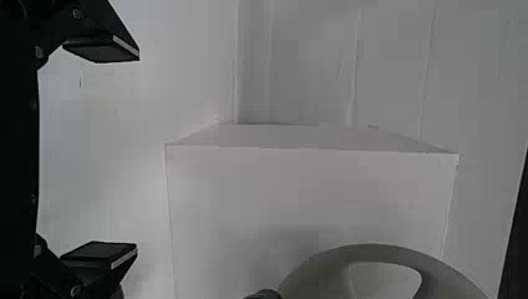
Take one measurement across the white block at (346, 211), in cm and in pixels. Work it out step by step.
Real span ≈ 39.7 cm
Opposite edges: (171, 211), (447, 211)
Span in pixels = 447 - 171 = 276 px
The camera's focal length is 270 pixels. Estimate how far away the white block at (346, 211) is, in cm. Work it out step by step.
Distance from the camera = focal length * real span / span in pixels = 270 * 39.7 / 276 = 38.8 cm
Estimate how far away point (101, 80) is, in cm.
24.7
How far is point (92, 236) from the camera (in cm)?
24.1
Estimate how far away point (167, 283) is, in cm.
39.8
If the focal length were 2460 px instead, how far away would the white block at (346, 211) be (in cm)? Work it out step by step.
Distance from the camera = focal length * real span / span in pixels = 2460 * 39.7 / 276 = 353.8 cm
